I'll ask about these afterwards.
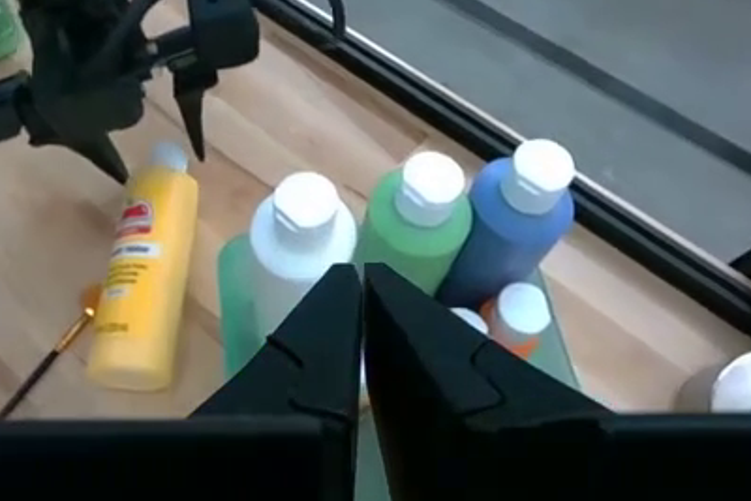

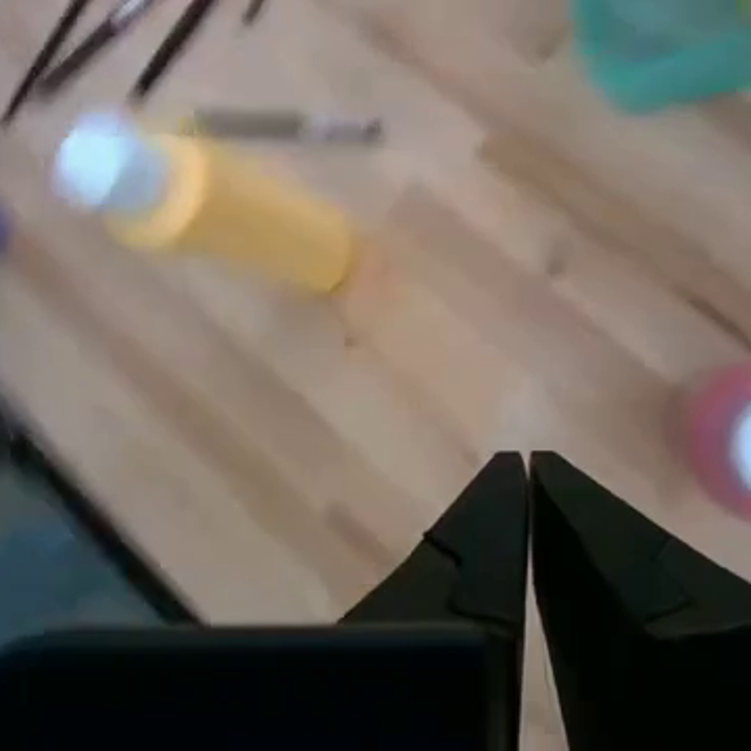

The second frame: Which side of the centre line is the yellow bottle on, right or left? Left
